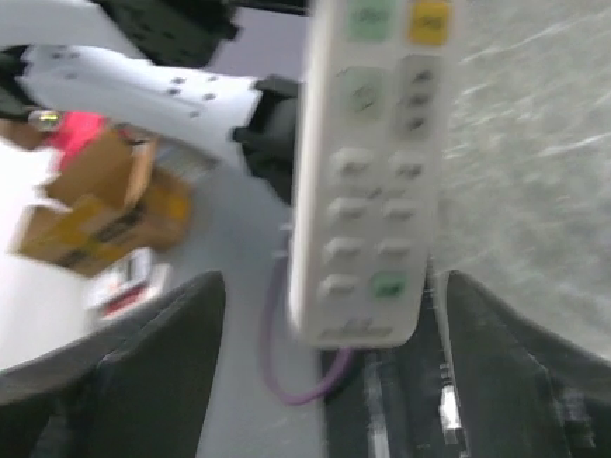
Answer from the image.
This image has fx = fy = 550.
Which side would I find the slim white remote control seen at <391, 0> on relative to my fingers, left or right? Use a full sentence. The slim white remote control seen at <391, 0> is positioned to the gripper's right.
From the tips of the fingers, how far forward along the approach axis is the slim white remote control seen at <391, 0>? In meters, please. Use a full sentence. The forward offset of the slim white remote control seen at <391, 0> from the gripper's fingertips along the gripper's pointing direction is 0.041 m.
